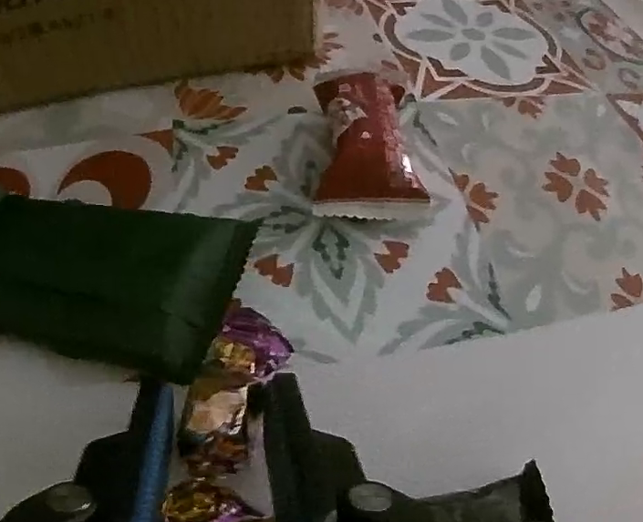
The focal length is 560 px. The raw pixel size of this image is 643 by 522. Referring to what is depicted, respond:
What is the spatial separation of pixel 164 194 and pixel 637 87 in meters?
0.21

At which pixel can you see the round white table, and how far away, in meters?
(620, 433), 0.130 meters

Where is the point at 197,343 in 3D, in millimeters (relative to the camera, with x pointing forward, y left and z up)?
(133, 30, -20)

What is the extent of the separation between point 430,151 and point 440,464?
106mm

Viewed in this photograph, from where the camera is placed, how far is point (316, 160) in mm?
185

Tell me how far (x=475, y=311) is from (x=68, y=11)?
0.546 feet

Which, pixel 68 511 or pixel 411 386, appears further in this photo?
pixel 411 386

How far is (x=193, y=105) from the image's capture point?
20.1 centimetres

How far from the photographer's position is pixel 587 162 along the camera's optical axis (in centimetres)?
19.1

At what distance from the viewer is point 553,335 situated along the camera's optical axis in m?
0.15

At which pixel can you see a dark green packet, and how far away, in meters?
(100, 287), 0.140 meters

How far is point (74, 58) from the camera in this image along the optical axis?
7.37 inches

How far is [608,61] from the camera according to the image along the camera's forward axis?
0.23 metres

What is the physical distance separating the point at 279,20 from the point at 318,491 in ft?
0.56

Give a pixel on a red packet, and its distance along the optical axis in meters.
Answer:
[360, 141], 0.163 meters

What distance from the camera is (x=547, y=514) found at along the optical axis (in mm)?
105

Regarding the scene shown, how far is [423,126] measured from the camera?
198mm

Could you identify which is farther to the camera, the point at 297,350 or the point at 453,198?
the point at 453,198

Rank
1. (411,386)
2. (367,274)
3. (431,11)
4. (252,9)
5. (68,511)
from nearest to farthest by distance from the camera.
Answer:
(68,511) < (411,386) < (367,274) < (252,9) < (431,11)

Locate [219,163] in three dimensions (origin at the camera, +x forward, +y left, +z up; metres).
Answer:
(0.183, 0.034, 0.032)
